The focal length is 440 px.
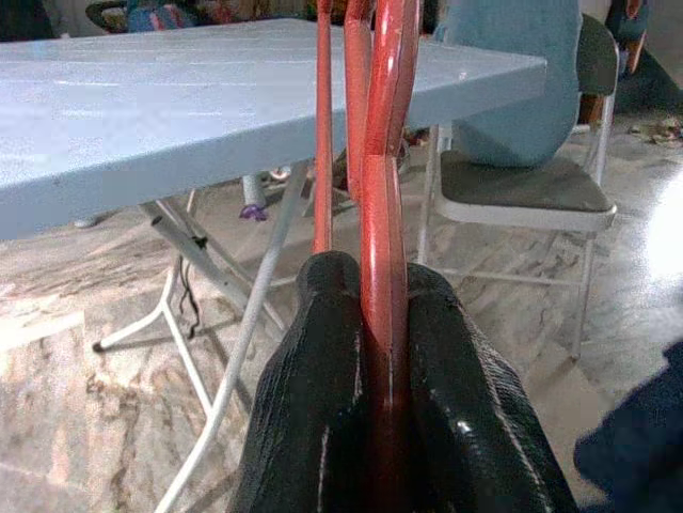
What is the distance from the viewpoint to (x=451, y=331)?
2.69 inches

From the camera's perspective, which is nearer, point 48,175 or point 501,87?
point 48,175

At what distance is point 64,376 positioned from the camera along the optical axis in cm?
107.5

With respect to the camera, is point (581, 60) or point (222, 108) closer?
point (222, 108)

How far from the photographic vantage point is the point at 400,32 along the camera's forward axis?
3.36 inches

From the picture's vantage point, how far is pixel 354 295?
7.8cm

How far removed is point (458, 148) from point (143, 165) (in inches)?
37.96

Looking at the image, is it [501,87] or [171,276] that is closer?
[501,87]

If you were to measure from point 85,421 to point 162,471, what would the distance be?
242 mm

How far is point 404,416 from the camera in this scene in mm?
67

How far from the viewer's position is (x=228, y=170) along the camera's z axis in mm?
376

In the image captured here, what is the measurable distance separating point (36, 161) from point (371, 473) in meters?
0.37

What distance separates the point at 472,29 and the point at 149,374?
1.15m

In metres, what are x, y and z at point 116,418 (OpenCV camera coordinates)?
(-0.517, 0.370, 0.979)

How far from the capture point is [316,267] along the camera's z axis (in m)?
0.09

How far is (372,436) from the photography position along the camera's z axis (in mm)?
65

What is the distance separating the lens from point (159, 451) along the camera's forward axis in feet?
3.00

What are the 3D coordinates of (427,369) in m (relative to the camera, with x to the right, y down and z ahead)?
(0.012, 0.016, 0.063)

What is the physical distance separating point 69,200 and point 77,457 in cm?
82.7

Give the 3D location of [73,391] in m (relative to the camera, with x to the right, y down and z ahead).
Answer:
(-0.654, 0.328, 1.039)

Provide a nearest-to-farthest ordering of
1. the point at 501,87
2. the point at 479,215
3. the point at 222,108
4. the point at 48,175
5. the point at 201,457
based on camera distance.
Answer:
1. the point at 48,175
2. the point at 222,108
3. the point at 501,87
4. the point at 201,457
5. the point at 479,215

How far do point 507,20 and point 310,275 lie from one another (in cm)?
114.4

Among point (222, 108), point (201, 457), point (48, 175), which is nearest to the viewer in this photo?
point (48, 175)
